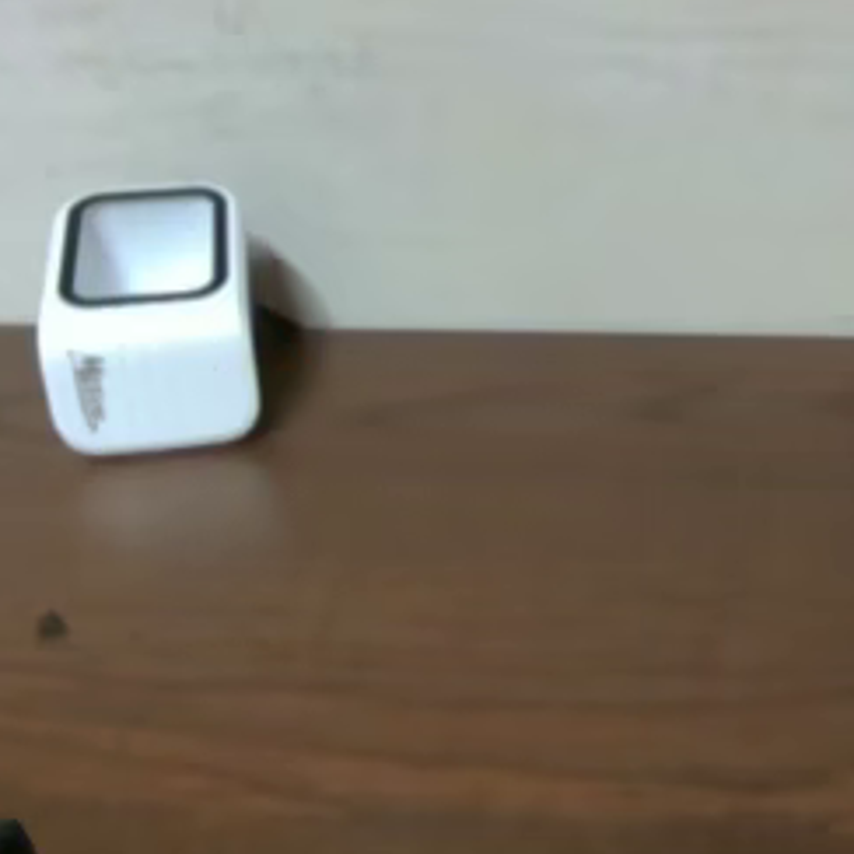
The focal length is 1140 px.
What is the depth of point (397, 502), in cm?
46.1
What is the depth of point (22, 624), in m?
0.395
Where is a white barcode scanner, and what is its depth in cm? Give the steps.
Position in the image: (141, 316)
Endpoints: (35, 332), (248, 309)
Size in pixels = √((248 - 35)² + (332 - 309)²) = 214 px
Real size ≈ 8.5 cm
Depth = focal length · real size / size in pixels = 1140 · 8.5 / 214 = 45.3 cm
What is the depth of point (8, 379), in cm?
56.1
